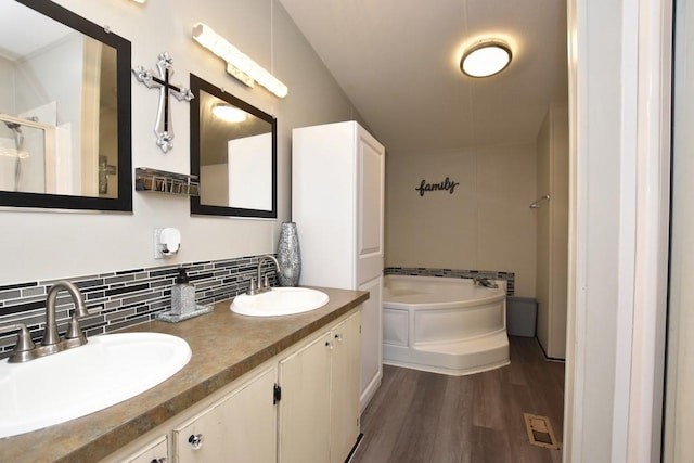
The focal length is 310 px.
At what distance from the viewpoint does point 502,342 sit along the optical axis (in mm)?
2945

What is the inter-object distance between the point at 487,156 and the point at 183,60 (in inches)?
149

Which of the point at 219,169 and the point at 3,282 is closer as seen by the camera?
the point at 3,282

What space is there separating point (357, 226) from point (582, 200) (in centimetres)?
114

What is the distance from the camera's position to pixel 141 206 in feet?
3.68

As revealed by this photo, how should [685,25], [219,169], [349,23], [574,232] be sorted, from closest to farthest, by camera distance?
[685,25]
[574,232]
[219,169]
[349,23]

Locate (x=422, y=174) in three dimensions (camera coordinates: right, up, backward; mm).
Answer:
(1073, 818, -4391)

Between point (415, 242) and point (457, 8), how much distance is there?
119 inches

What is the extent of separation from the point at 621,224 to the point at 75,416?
1291mm

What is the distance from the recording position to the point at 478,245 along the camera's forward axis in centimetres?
412

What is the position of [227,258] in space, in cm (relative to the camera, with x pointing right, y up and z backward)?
(-59, -13, -151)

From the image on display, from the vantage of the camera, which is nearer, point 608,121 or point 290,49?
point 608,121

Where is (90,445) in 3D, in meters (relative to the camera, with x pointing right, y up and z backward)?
(-0.40, -0.34, -0.48)

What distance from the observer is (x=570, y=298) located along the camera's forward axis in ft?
3.42

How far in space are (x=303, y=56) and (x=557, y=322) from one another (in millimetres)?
3200

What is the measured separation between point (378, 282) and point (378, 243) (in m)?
0.29

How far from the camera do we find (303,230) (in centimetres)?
196

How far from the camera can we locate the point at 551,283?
2.98 metres

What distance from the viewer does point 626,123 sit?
2.68 feet

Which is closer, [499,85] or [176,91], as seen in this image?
[176,91]

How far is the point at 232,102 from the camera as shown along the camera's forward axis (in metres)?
1.56

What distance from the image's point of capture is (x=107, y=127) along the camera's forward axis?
1021 mm

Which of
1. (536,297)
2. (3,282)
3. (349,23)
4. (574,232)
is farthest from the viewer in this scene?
(536,297)
